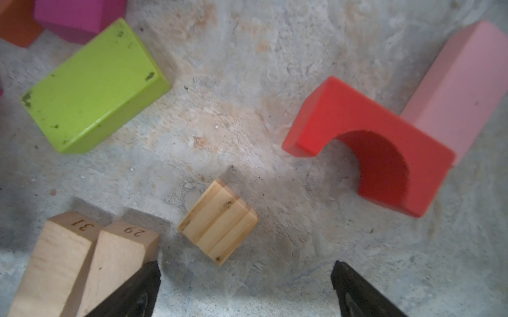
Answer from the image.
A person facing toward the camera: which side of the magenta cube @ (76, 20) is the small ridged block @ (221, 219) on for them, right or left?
left

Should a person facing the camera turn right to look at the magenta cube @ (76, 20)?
yes

